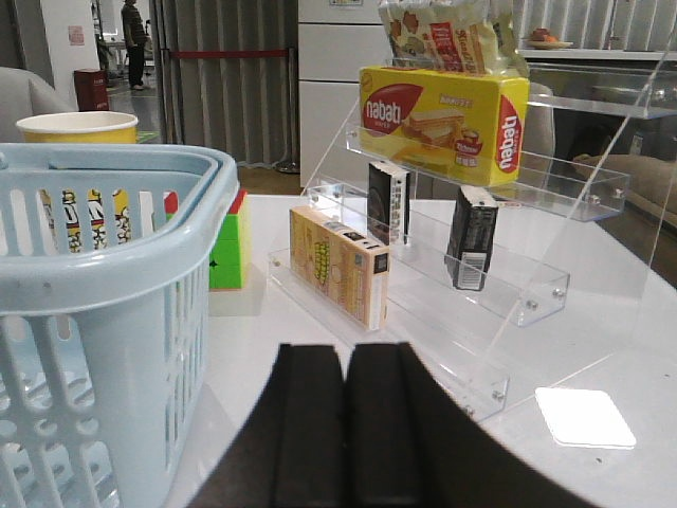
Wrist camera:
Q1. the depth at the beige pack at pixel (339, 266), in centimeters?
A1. 51.6cm.

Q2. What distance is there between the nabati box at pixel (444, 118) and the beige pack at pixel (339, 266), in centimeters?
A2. 17.2cm.

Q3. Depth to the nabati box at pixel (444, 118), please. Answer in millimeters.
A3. 479mm.

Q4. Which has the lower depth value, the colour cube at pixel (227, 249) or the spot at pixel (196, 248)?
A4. The spot at pixel (196, 248).

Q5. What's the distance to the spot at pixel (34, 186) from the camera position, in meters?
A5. 0.398m.

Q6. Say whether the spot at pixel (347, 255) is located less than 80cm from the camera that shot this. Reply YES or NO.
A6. YES.

